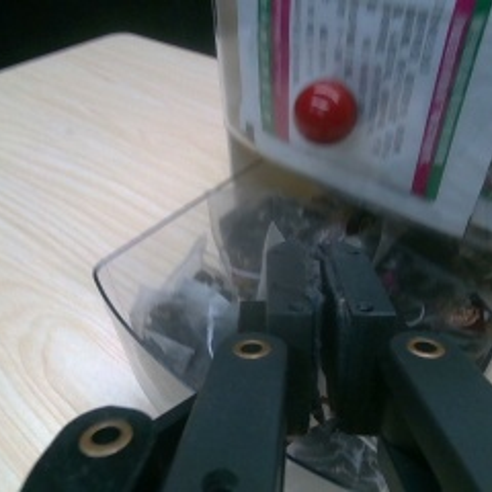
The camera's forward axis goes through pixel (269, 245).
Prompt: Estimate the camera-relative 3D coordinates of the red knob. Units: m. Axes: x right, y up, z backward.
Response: (0.015, 0.034, -0.114)

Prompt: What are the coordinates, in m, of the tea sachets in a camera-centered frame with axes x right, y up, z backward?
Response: (-0.028, -0.022, -0.155)

